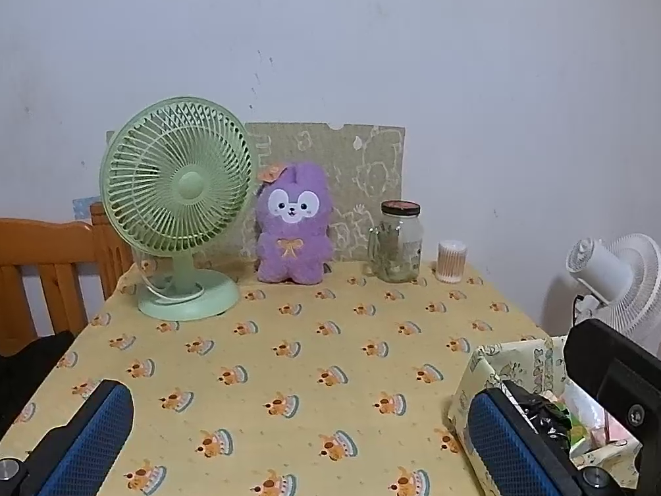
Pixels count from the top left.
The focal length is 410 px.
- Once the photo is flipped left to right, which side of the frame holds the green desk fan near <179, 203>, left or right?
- Right.
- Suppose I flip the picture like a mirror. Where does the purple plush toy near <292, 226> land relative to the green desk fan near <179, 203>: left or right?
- Left.
